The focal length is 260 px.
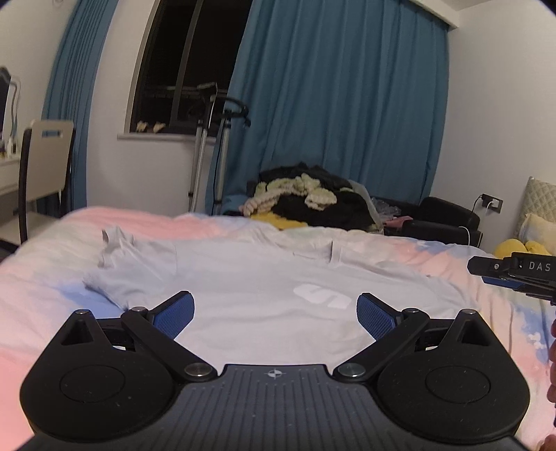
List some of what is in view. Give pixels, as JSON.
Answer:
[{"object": "bed", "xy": [52, 288]}]

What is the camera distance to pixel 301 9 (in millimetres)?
1259

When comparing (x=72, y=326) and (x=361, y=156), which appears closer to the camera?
(x=72, y=326)

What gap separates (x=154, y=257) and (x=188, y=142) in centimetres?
133.0

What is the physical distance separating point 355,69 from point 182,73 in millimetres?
1192

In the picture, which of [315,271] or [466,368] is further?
[315,271]

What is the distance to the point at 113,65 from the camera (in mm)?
1257

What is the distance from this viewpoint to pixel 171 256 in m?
0.441

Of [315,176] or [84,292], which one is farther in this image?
[315,176]

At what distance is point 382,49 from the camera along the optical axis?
1.415m

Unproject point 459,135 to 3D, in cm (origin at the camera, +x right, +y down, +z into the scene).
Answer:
(141.6, -74.6, 151.5)

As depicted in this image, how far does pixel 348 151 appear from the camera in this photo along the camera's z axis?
1.670m

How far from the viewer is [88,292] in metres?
0.301

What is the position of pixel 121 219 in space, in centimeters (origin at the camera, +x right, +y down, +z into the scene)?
(-35.8, -3.1, 53.6)

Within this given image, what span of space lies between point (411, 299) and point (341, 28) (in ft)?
5.934

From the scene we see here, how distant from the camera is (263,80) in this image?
4.654 ft

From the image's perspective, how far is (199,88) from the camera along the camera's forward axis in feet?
3.750

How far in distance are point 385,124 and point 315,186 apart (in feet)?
2.652
